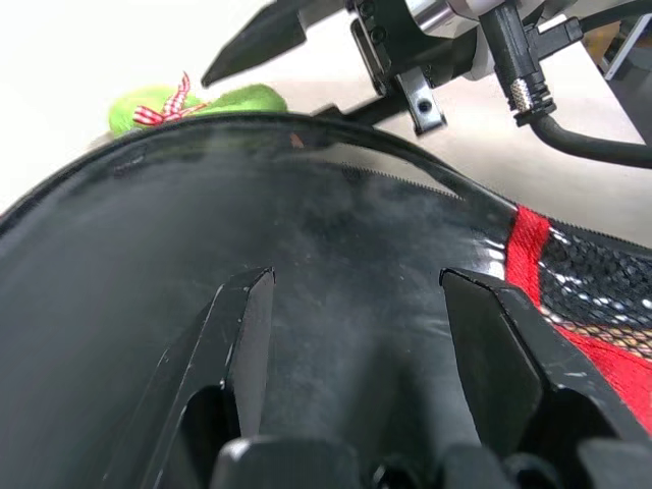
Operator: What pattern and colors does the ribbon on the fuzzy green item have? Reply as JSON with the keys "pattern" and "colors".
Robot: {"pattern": "checkered", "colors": ["red", "white"]}
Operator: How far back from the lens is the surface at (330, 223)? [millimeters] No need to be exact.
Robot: roughly 156 mm
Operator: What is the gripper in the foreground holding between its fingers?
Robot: Nothing
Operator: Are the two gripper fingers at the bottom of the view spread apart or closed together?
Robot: The two gripper fingers are spread apart.
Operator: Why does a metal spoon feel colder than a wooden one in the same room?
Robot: Metal conducts heat away from your hand faster than wood does, so it feels colder even at the same temperature.
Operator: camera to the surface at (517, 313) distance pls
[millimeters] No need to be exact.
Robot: roughly 73 mm
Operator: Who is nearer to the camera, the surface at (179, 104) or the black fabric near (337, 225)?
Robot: the black fabric near (337, 225)
